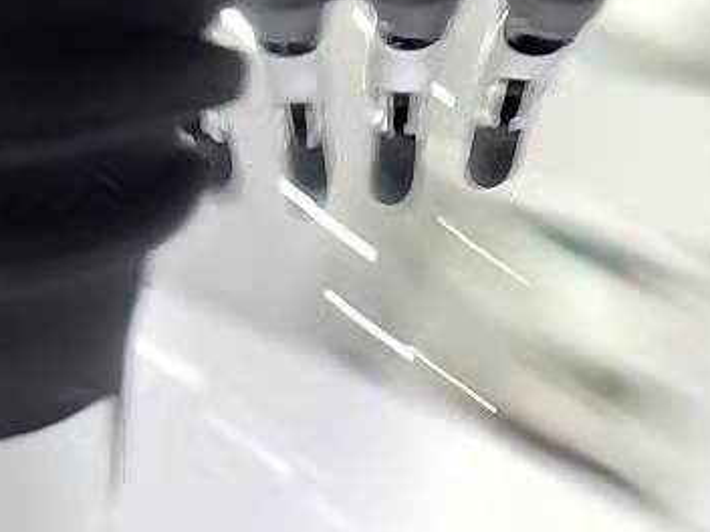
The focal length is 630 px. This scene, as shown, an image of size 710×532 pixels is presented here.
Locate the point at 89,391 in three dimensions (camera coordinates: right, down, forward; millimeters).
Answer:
(-29, 14, 68)

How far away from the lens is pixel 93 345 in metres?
0.064

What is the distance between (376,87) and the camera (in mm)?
159

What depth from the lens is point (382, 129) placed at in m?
0.194

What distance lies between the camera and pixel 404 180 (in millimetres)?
215

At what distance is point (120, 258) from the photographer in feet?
0.189

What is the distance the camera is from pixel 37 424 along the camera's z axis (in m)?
0.069

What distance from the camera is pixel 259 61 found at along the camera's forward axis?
154 millimetres

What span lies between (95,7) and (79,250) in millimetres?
19

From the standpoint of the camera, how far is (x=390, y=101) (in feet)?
0.554

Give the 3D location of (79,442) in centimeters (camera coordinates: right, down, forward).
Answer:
(-3.2, 2.0, 7.1)

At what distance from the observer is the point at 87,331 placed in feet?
0.205

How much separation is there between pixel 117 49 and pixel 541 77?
0.098 metres

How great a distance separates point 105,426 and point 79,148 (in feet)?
0.121

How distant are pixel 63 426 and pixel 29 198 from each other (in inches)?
1.20

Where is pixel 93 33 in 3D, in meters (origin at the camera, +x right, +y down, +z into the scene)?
(-0.019, -0.016, 0.048)
